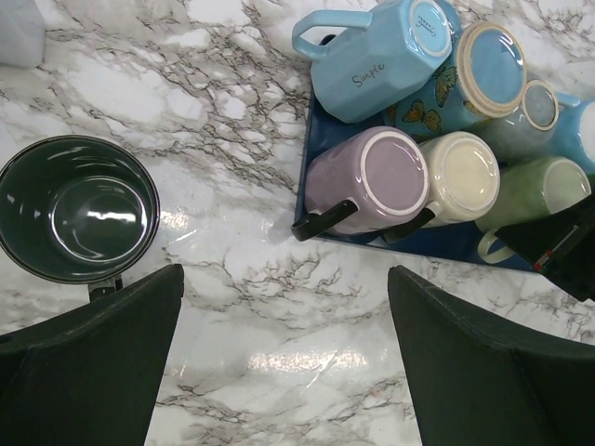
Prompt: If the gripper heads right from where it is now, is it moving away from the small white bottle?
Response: yes

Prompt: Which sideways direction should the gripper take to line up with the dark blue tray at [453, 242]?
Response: right

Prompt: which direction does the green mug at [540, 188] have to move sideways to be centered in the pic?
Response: left

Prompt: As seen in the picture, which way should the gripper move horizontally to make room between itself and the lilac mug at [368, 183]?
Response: left

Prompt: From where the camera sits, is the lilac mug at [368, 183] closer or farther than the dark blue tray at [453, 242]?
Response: closer

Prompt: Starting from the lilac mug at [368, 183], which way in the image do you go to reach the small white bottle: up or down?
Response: up

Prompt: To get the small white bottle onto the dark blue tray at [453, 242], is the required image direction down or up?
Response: down

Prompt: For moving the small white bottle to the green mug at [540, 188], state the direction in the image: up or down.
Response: down

